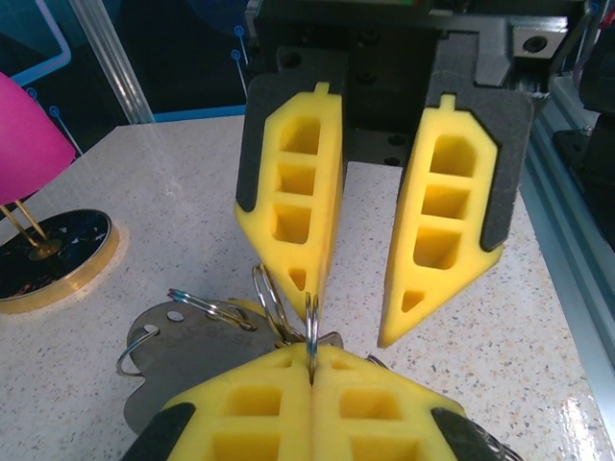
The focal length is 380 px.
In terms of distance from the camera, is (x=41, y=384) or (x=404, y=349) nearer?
(x=404, y=349)

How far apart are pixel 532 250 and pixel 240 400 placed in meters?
0.338

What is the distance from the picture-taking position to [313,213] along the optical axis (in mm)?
97

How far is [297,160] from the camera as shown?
0.099 meters

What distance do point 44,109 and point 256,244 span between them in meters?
0.709

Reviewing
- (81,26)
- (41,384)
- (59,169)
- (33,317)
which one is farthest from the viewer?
(81,26)

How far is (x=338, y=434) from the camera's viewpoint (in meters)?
0.057

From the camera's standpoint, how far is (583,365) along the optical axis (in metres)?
0.253

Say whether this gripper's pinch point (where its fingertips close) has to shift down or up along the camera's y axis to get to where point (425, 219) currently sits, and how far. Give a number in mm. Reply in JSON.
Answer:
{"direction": "up", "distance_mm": 37}

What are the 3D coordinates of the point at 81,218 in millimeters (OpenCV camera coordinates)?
(-290, -15, 475)

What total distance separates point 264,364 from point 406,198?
0.052 meters

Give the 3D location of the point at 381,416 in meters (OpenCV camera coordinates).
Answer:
(0.014, 0.036, 0.072)

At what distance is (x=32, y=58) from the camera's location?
0.604 meters

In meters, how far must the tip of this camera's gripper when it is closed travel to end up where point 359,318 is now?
0.227

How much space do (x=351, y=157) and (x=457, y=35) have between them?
0.067 meters

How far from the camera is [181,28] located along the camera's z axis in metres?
0.689

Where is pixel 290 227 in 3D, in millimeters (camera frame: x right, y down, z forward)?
(-5, -1, 107)

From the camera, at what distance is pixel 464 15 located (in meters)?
0.098

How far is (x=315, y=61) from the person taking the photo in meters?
0.104

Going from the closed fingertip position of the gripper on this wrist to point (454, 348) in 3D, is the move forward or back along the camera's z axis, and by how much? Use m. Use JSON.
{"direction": "forward", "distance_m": 0.183}

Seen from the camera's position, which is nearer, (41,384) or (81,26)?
(41,384)

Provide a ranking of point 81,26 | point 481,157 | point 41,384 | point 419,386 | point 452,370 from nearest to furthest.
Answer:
point 419,386 < point 481,157 < point 452,370 < point 41,384 < point 81,26

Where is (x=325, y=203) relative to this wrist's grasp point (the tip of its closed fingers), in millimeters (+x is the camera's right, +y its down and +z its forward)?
(3, -41, 4)

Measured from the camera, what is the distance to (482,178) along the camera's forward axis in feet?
0.300

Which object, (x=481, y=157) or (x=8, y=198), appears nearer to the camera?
(x=481, y=157)

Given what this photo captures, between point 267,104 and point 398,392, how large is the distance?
0.077m

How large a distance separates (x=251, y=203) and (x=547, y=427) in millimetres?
242
